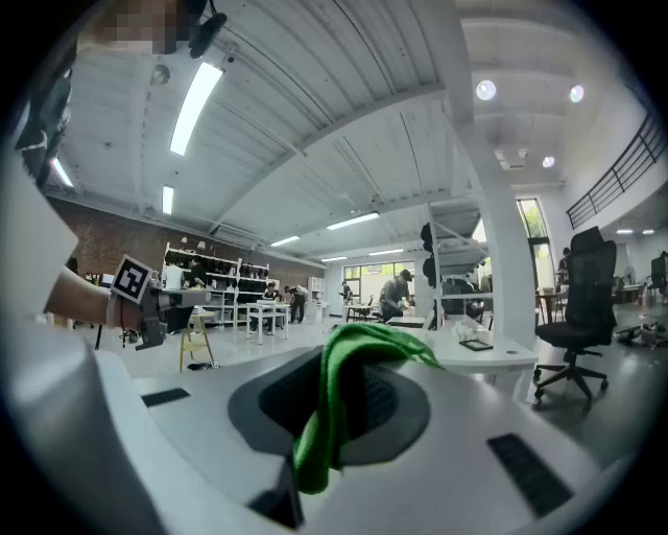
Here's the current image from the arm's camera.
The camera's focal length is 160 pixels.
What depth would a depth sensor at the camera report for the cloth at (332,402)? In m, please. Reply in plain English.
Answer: Along the camera's viewing axis, the cloth at (332,402) is 0.07 m out.
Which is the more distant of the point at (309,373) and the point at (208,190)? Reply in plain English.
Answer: Of the point at (309,373) and the point at (208,190), the camera is farther from the point at (208,190).
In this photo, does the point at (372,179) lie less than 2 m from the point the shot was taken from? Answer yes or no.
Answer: No.
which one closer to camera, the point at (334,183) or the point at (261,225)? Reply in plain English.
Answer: When the point at (334,183) and the point at (261,225) are compared by distance to the camera, the closer is the point at (334,183).
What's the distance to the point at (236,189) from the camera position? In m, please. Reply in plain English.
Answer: The camera sees the point at (236,189) at a depth of 2.52 m.
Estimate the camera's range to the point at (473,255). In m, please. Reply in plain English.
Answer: The scene depth at the point at (473,255) is 1.39 m.
